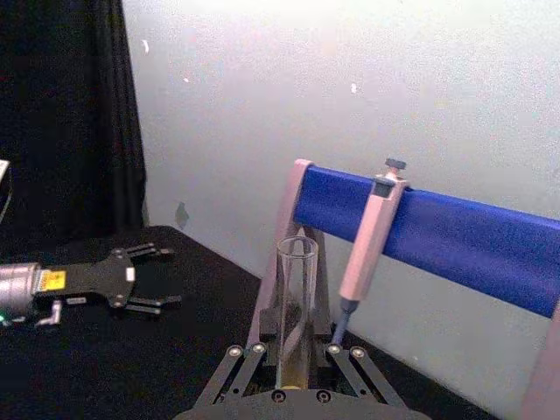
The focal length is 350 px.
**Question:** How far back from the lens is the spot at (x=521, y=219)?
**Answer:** 25.7 centimeters.

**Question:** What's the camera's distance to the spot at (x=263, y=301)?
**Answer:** 43.2 centimeters.

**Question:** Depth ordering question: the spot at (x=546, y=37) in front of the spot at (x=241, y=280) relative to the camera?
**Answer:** Yes.

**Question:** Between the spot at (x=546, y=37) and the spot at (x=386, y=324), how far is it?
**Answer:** 38.1 centimeters.

